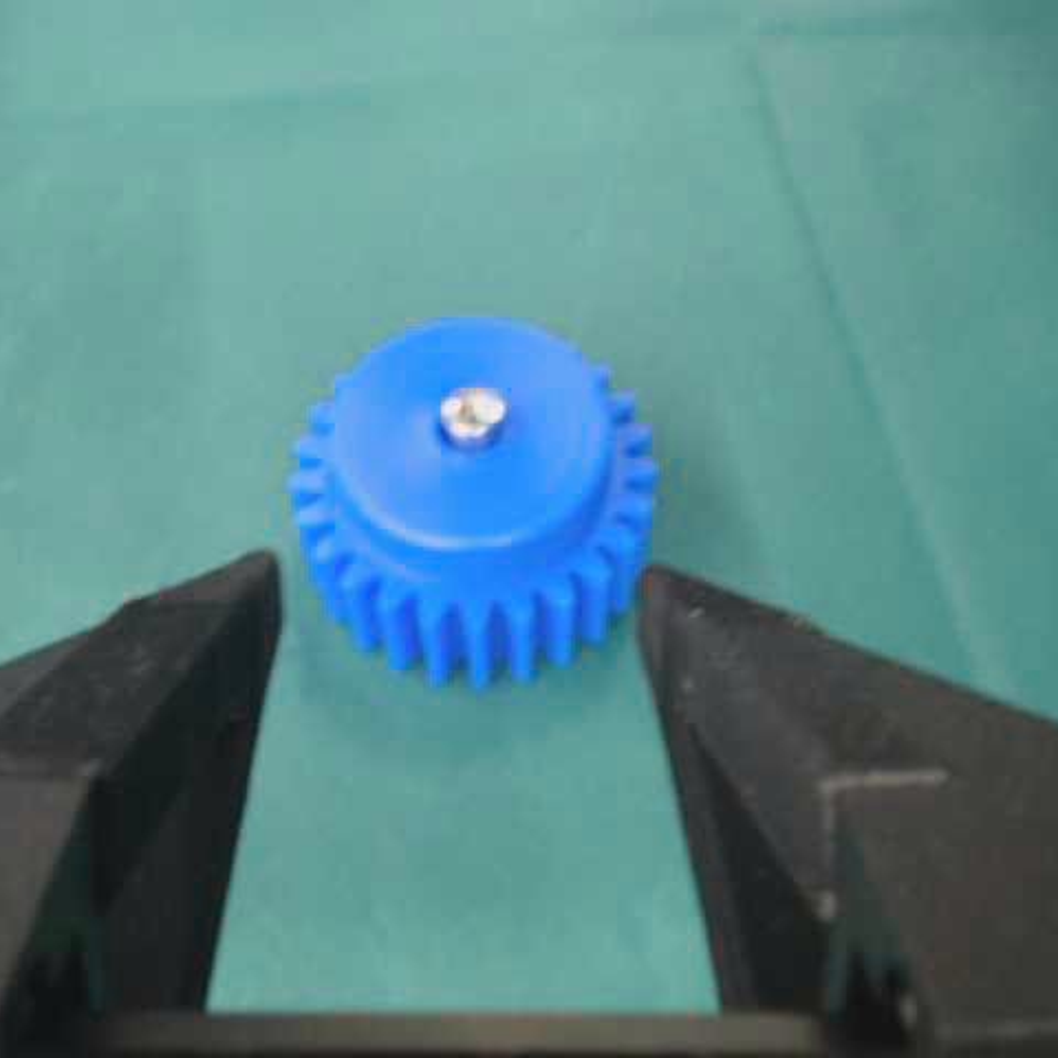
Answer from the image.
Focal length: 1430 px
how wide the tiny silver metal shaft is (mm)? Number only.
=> 13
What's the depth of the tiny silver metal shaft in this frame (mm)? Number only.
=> 294
